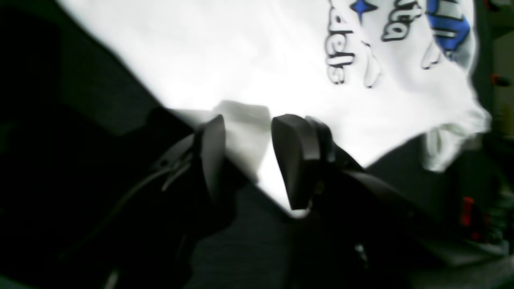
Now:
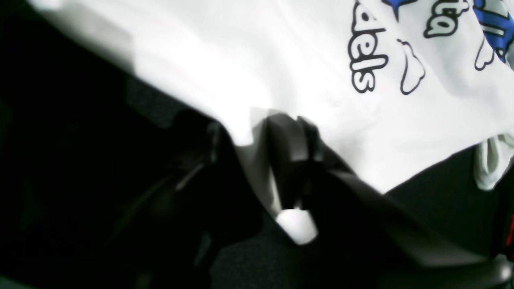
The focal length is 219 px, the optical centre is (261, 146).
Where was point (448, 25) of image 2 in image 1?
[401, 31]
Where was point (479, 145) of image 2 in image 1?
[426, 133]
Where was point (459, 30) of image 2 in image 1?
[411, 35]
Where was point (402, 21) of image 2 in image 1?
[364, 26]
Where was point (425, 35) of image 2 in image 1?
[382, 39]
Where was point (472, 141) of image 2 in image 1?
[419, 127]
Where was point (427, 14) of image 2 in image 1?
[385, 21]
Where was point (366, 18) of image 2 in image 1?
[339, 20]
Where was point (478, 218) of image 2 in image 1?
[424, 194]
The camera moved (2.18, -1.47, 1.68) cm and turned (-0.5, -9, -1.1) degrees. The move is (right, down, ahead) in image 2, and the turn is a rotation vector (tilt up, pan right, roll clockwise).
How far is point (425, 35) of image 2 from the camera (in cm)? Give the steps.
Same point in image 1: (382, 39)
Lens distortion: small
Without the rotation = (382, 39) rotated by (0.5, 9, 1.1) degrees = (435, 28)
Shift in x = 435 - 425 = 10 px
Pixels from centre = 435 - 261 = 174 px
Depth = (focal length × move right - pixels from centre × move ahead) / shift = (219 × 2.18 - 174 × 1.68) / 10 = (477.42 - 292.32) / 10 = 185.1 / 10 = 18.5 cm
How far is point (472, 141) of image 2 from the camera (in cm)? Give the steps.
Same point in image 1: (419, 127)
Lens distortion: small
Without the rotation = (419, 127) rotated by (0.5, 9, 1.1) degrees = (479, 126)
Shift in y = 126 - 141 = -15 px
Pixels from centre = 126 - 146 = -20 px
Depth = (focal length × move down - pixels from centre × move ahead) / shift = (219 × (-1.47) - (-20) × 1.68) / (-15) = (-321.93 - (-33.6)) / (-15) = -288.33 / (-15) = 19.2 cm
